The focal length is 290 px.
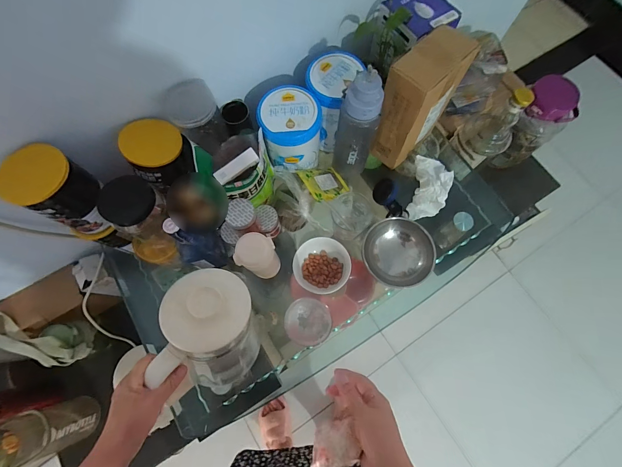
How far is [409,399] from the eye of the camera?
1.085 meters

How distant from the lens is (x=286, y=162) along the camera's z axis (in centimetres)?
63.1

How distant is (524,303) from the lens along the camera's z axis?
1.210 meters

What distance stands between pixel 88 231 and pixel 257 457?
0.682 metres

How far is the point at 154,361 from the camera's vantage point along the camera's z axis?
39.3cm

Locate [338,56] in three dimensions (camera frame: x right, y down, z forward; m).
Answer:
(0.059, -0.377, 0.612)

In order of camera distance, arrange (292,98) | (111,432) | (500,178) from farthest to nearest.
1. (500,178)
2. (292,98)
3. (111,432)

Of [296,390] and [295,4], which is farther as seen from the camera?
[296,390]

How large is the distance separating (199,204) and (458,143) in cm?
74.7

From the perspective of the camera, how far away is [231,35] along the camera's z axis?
0.606 meters

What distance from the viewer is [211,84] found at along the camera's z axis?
2.060 feet

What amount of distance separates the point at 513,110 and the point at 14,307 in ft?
4.375

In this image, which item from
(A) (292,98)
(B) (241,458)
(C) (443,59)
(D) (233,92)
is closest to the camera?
(C) (443,59)

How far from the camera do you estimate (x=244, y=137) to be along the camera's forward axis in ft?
1.822

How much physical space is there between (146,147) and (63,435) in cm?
71.9

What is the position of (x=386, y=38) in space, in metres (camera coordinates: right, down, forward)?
(0.159, -0.411, 0.607)

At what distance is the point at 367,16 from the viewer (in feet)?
2.103

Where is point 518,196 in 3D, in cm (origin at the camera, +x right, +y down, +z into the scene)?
(80.5, -14.5, 111.5)

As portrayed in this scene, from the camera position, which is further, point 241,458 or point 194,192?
point 241,458

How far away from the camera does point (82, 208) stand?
48.7cm

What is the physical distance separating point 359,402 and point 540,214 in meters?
1.126

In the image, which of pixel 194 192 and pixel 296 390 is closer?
pixel 194 192

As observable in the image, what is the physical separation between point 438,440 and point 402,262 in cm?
82.8
